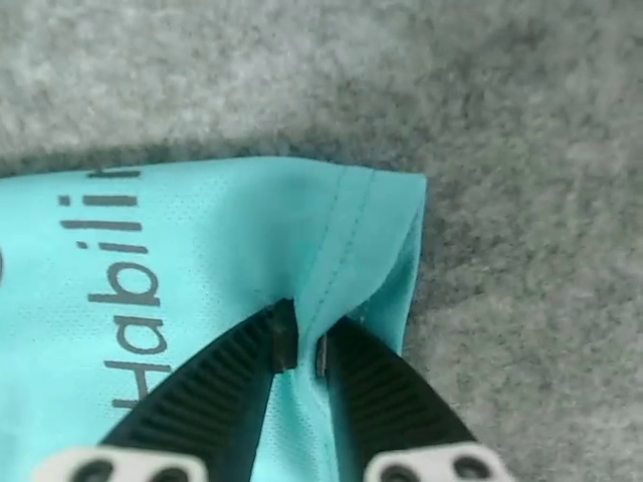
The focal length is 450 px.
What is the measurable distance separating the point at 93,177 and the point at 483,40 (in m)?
0.091

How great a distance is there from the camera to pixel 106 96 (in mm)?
101

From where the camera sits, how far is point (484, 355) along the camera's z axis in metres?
0.127

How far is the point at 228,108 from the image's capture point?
0.333 ft

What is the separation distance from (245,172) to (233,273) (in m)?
0.026

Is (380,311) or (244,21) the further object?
(380,311)

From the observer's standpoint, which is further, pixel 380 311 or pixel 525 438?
pixel 525 438

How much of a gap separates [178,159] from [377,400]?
0.228 feet

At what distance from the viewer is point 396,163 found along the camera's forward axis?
10.5 cm

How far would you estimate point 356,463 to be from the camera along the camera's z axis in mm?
78

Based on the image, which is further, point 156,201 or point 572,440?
point 572,440

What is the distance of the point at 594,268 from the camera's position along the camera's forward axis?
0.116 meters

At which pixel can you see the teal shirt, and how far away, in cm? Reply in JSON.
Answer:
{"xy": [201, 236], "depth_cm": 10.7}

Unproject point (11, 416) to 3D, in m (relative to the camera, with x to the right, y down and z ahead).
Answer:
(-0.095, 0.052, 0.133)

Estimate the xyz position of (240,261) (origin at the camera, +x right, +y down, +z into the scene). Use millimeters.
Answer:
(-22, 5, 111)

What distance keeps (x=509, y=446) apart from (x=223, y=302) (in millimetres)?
99

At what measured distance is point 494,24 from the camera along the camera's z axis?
9.3 cm

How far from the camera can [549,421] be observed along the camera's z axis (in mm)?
136
